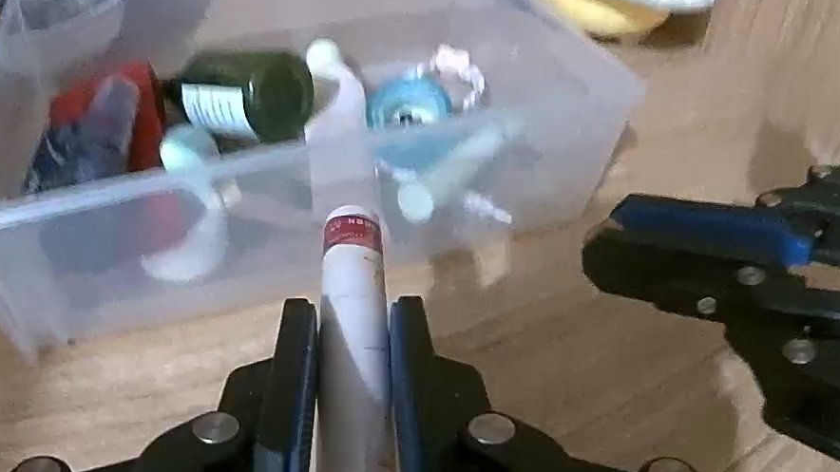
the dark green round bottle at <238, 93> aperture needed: 4.0 centimeters
